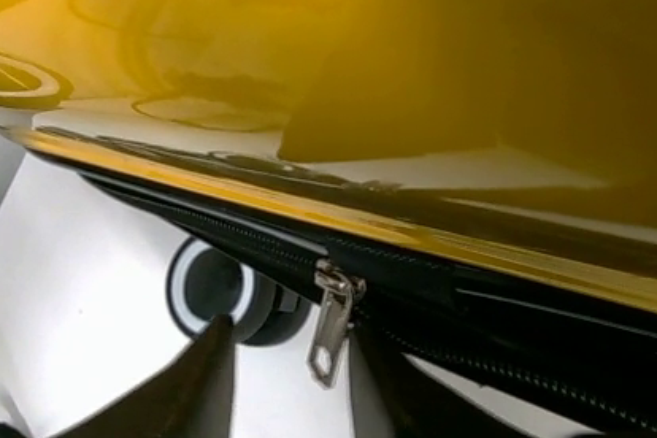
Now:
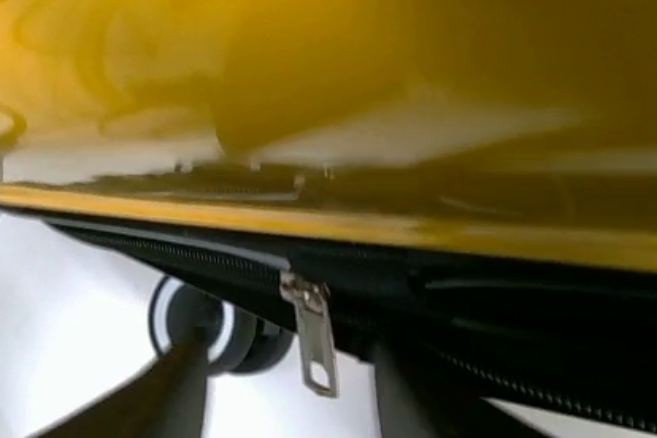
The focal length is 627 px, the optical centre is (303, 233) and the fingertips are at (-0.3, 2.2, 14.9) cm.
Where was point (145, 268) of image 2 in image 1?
[176, 230]
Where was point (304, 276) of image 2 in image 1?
[341, 267]
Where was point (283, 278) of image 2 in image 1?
[319, 265]
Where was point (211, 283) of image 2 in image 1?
[246, 257]
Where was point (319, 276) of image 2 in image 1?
[357, 270]
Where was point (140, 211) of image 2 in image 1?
[181, 182]
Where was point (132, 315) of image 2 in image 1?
[149, 268]
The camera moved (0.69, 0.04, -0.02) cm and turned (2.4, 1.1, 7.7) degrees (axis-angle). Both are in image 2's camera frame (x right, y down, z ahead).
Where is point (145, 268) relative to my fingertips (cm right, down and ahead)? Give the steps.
Same point in image 1: (176, 230)
Lens distortion: too large to triangulate
Depth ≈ 37.7 cm
Right of the camera = (x − centre x) × depth ÷ focal length = (145 − 303) × 37.7 ÷ 627 = -9.5 cm
Down from the camera = (y − centre y) × depth ÷ focal length = (268 − 233) × 37.7 ÷ 627 = 2.1 cm
Offset = (right, down, depth) − fingertips = (-9.5, 2.1, 37.7) − (-0.3, 2.2, 14.9) = (-9.2, -0.1, 22.8) cm
Is that point where the fingertips would close? no
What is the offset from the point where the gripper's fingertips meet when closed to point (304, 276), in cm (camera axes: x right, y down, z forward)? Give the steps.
Same point in image 1: (341, 267)
Lens distortion: small
Without the rotation = (341, 267) rotated by (-2.4, -1.1, -7.7) degrees = (335, 289)
Disparity in x = 335 − 304 = 31 px
Pixels from centre = 335 − 303 = 32 px
Depth = (focal length × move right − pixels from centre × move ahead) ÷ disparity = (627 × 0.69 − 32 × (-0.02)) ÷ 31 = (432.63 − (-0.64)) ÷ 31 = 433.27 ÷ 31 = 14.0 cm
Right of the camera = (x − centre x) × depth ÷ focal length = (304 − 303) × 14.0 ÷ 627 = 0.0 cm
Down from the camera = (y − centre y) × depth ÷ focal length = (276 − 233) × 14.0 ÷ 627 = 1.0 cm
Offset = (right, down, depth) − fingertips = (0.0, 1.0, 14.0) − (-0.3, 2.2, 14.9) = (0.3, -1.2, -0.9) cm
Is that point where the fingertips would close? maybe
